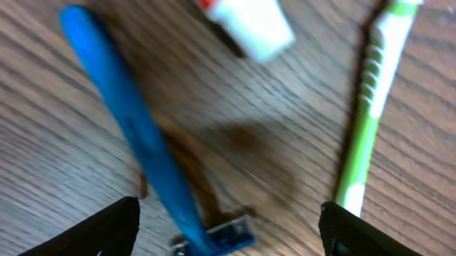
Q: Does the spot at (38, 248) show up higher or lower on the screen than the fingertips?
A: lower
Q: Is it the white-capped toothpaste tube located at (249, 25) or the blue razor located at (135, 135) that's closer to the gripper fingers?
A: blue razor
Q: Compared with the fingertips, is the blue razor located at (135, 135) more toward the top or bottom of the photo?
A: top
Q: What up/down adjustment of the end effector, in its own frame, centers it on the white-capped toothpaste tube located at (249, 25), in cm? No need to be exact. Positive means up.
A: +7
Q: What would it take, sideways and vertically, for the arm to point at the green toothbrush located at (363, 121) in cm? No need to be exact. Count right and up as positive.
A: +6, +3
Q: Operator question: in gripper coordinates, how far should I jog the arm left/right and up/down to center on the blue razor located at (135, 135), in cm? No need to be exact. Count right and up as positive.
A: -3, +3
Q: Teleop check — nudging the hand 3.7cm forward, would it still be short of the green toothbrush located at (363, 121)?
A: nope
